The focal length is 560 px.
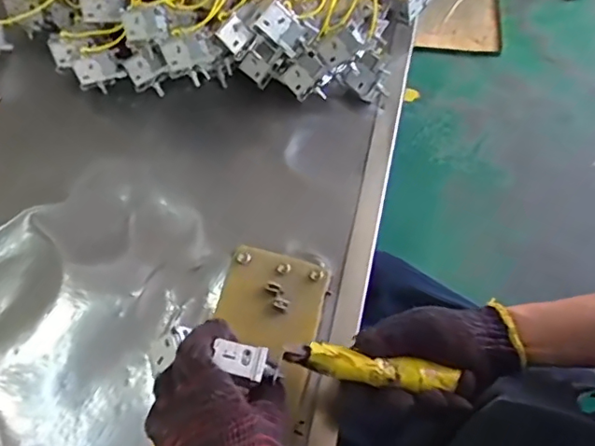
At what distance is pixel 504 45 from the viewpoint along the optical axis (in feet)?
5.681

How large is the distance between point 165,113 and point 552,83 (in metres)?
1.465

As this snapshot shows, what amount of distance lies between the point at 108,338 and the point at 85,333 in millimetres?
23

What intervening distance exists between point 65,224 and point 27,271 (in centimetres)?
5.9

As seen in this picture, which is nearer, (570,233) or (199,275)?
(199,275)

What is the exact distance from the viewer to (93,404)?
1.613 ft

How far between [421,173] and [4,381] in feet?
3.948

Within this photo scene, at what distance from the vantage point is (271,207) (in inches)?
26.28

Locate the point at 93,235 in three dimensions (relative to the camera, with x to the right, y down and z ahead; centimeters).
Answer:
(-20.6, 1.3, 56.7)

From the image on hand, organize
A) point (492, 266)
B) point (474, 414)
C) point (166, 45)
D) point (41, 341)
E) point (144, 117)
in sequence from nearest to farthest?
point (474, 414) → point (41, 341) → point (166, 45) → point (144, 117) → point (492, 266)

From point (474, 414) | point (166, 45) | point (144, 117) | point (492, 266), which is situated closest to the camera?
point (474, 414)

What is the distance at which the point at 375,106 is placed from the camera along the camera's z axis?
671 mm

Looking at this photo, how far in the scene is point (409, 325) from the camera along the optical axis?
16.73 inches

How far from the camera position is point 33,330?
1.730 ft

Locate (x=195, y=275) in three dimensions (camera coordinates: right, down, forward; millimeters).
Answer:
(-100, 52, 551)

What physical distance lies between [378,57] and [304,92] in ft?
0.309

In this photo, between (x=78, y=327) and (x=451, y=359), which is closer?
(x=451, y=359)

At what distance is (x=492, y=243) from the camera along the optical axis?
149.1cm

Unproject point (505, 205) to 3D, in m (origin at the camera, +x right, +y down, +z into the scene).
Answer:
(0.567, -0.047, 1.523)

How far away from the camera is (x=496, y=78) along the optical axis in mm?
1710

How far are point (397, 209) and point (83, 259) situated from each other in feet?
3.377

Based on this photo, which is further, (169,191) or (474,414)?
(169,191)

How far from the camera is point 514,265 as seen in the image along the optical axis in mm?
1481
